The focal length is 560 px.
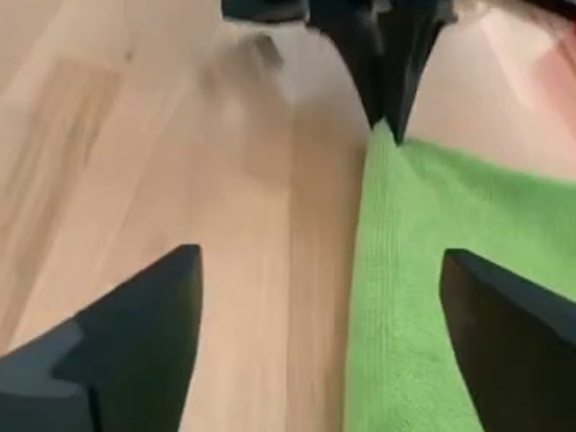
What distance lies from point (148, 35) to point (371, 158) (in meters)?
0.146

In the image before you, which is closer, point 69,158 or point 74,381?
point 74,381

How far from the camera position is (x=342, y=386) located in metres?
0.212

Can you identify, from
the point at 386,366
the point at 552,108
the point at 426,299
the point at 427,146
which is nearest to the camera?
the point at 386,366

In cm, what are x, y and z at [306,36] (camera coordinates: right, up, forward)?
(1.2, 12.4, 37.7)

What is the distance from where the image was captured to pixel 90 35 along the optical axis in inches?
11.60

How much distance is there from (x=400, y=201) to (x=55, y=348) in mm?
242

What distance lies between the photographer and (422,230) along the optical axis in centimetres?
28.4

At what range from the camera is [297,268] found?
0.790ft

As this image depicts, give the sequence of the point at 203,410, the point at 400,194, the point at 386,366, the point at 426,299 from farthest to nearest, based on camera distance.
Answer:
the point at 400,194 → the point at 426,299 → the point at 386,366 → the point at 203,410

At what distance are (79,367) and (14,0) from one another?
0.965 ft

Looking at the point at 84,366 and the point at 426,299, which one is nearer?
the point at 84,366

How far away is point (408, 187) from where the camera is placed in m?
0.303

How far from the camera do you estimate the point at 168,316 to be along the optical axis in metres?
0.081

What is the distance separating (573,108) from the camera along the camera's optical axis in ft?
1.511

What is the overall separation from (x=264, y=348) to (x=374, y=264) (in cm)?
7.0

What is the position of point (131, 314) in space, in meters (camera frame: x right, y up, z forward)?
(-0.021, -0.013, 0.074)

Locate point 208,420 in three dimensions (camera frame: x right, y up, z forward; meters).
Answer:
(-0.026, -0.066, 0.185)

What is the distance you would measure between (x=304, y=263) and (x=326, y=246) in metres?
0.017

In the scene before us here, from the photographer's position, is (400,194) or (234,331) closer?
(234,331)

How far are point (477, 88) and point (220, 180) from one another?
0.253 metres

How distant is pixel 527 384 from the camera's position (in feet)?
0.253

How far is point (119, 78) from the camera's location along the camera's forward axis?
0.919ft
